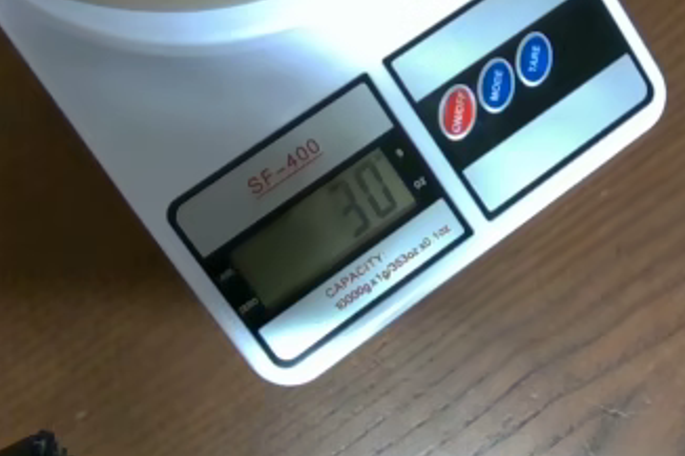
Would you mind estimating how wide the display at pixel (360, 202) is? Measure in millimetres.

20 mm.

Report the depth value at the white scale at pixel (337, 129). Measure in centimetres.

19.0 cm.

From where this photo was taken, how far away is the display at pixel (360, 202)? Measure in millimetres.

192 mm.

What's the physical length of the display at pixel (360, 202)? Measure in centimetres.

5.1 cm.

